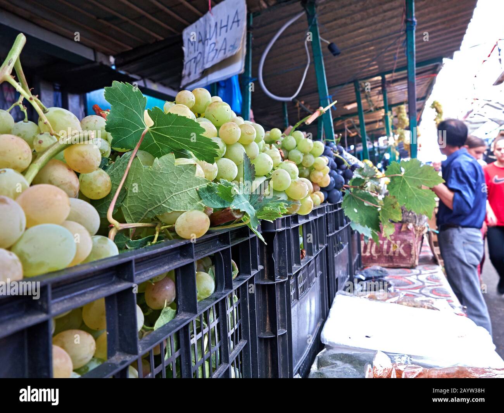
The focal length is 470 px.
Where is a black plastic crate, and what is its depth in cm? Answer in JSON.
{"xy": [292, 294], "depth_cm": 87.3}
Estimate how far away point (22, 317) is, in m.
0.479
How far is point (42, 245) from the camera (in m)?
0.499
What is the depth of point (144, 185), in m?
0.630
